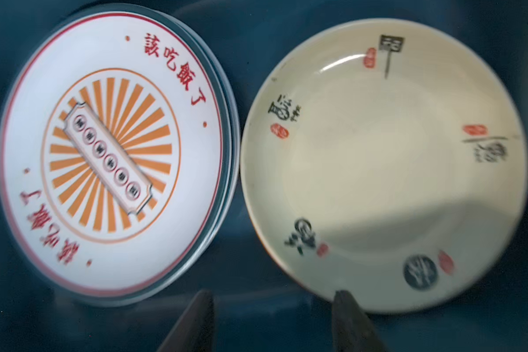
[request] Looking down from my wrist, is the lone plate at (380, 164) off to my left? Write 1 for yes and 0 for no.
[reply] 0
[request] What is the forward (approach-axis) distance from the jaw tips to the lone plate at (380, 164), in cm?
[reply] approx. 9.1 cm
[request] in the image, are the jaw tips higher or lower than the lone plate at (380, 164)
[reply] lower
